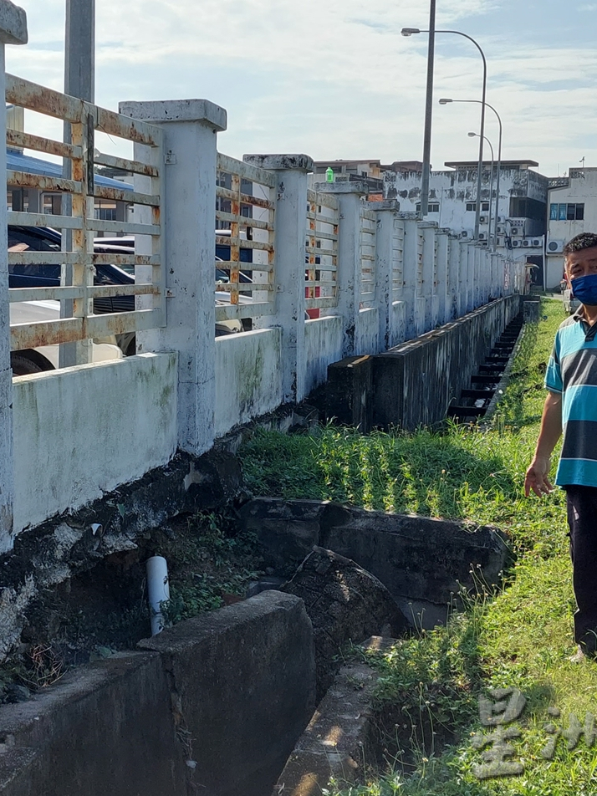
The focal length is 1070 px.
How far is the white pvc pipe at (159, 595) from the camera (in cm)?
507.0
